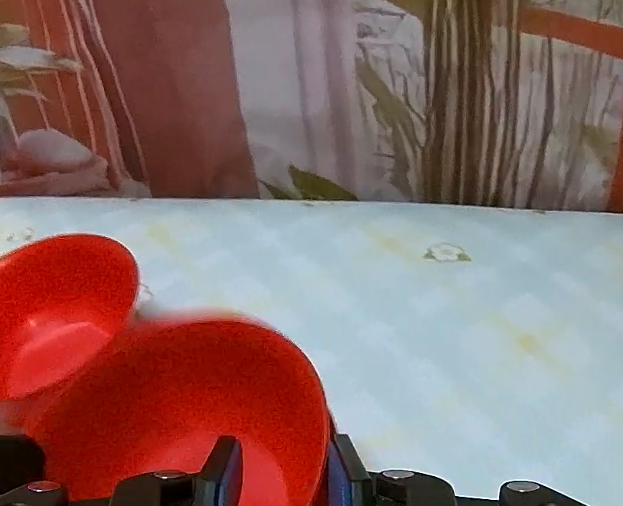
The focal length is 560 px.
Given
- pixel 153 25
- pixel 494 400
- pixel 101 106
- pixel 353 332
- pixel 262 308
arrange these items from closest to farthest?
pixel 494 400, pixel 353 332, pixel 262 308, pixel 153 25, pixel 101 106

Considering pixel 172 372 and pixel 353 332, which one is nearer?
pixel 172 372

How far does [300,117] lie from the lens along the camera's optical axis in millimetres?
435

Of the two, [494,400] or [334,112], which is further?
[334,112]

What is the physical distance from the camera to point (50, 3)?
410 millimetres

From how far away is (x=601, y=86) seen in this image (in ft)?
1.123

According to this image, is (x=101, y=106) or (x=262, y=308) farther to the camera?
(x=101, y=106)

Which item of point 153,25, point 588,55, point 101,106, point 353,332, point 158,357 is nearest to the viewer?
point 158,357

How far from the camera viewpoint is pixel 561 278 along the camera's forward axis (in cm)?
30.5

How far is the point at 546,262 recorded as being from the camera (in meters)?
0.317

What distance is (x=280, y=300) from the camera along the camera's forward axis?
0.313 m

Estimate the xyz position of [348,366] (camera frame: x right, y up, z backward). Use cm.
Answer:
(1.8, -5.4, -27.0)

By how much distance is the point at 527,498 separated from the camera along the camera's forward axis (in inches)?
3.22

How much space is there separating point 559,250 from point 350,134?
18.3 cm

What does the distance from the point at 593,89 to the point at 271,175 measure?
0.265 meters

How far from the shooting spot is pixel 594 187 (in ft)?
1.255

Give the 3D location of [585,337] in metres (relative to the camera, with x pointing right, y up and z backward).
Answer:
(0.139, -0.040, -0.266)

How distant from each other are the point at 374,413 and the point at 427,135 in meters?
0.238

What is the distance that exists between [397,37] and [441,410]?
0.252 metres

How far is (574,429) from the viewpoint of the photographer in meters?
0.224

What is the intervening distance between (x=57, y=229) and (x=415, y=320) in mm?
275

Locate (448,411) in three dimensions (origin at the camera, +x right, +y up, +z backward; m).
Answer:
(0.061, -0.069, -0.241)

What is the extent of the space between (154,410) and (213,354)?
0.036 meters
